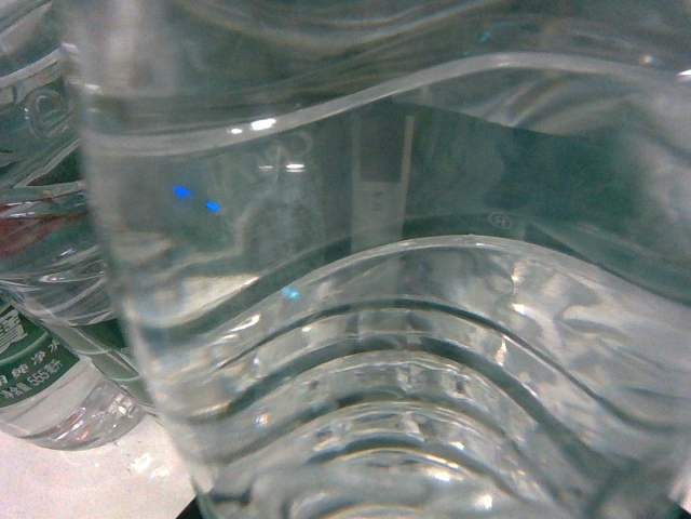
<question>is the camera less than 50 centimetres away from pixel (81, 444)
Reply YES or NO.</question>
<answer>YES</answer>
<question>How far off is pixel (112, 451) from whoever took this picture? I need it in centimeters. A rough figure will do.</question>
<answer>20</answer>
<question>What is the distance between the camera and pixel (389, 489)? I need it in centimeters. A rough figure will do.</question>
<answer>12</answer>
